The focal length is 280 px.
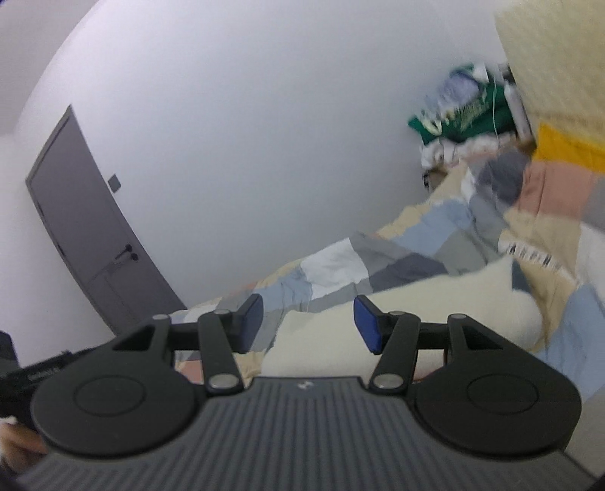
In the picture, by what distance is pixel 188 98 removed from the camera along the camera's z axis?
122.0 centimetres

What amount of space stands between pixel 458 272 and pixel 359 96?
0.997 m

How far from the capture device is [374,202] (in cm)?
137.5

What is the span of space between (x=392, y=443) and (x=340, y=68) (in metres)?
1.384

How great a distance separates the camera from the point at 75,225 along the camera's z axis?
1.543 metres

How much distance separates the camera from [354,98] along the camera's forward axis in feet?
3.926

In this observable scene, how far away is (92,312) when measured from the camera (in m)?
1.813

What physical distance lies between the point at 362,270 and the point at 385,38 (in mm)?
1117

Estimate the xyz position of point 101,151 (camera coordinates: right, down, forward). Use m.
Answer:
(-1.282, -0.527, 1.338)

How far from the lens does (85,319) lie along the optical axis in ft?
5.647

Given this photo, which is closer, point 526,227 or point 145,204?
point 526,227

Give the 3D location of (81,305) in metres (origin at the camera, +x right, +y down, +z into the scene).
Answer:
(-1.907, 0.579, 1.735)

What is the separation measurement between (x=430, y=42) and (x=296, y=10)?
2.205 ft

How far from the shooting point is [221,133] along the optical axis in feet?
4.227

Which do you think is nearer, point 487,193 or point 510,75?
point 487,193

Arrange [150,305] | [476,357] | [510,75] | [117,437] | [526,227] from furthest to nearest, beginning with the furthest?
[150,305], [510,75], [526,227], [476,357], [117,437]

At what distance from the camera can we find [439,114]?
0.986 metres

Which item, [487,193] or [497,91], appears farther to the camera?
[497,91]

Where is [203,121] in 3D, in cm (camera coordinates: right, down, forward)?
(-53.2, -58.2, 126.8)

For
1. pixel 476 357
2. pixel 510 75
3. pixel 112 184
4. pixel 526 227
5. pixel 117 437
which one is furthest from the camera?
pixel 112 184

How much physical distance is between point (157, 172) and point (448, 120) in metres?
1.463

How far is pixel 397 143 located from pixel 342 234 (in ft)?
1.772

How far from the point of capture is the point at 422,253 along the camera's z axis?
0.629 meters
